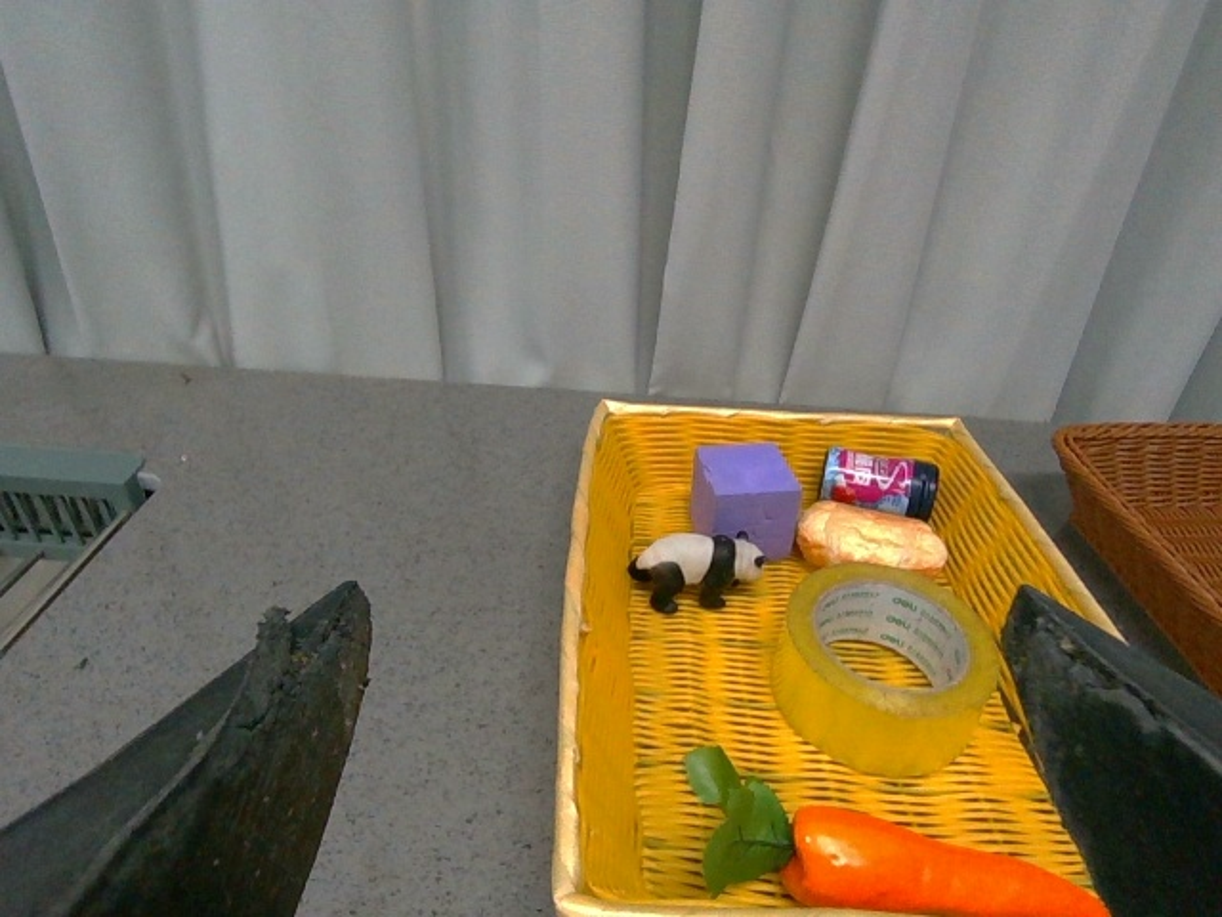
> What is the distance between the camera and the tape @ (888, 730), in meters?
0.371
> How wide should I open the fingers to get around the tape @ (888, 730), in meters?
0.102
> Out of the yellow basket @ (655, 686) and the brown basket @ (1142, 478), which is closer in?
yellow basket
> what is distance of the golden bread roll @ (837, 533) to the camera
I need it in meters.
0.488
